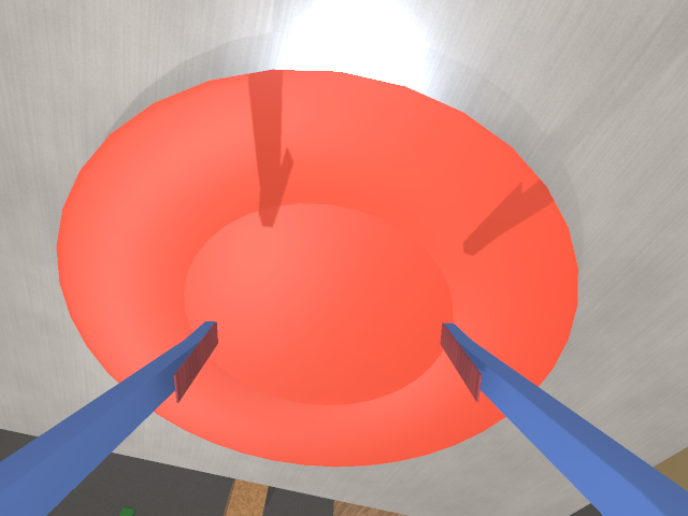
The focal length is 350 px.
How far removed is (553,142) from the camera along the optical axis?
0.489 feet

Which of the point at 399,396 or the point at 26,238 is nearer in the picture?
the point at 26,238

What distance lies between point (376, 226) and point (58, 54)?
0.147 metres

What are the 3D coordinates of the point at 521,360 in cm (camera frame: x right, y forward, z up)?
(10.1, 20.1, -5.8)

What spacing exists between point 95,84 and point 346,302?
0.150 metres

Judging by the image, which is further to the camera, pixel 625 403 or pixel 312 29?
pixel 625 403

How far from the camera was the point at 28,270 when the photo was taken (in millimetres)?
200

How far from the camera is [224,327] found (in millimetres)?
212

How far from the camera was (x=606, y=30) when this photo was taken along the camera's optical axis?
127 millimetres

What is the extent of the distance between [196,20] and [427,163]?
0.102m

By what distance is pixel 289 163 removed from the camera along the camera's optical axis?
0.149 m

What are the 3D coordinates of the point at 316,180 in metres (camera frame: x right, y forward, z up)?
(-0.012, 0.154, 0.034)

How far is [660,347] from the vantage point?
0.211 meters

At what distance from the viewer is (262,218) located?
17.0 centimetres

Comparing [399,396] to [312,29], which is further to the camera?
[399,396]

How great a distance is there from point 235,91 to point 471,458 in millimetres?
309

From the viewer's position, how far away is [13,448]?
1794mm
